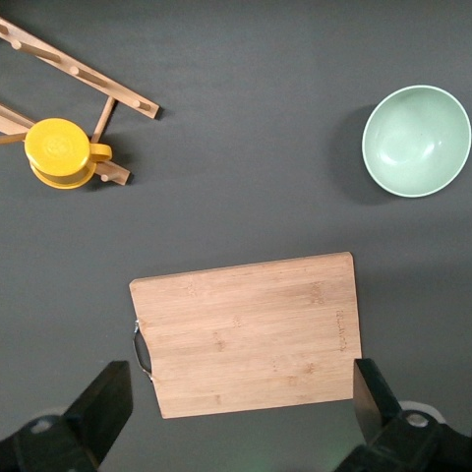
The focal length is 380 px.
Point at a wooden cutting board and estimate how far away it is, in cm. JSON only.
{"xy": [245, 334], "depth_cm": 58.1}
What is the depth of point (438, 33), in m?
0.491
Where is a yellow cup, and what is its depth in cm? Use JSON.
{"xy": [61, 152], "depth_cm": 43.2}
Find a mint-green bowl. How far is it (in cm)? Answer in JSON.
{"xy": [417, 142], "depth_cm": 51.3}
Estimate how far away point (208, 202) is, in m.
0.548
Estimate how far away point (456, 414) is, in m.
0.623
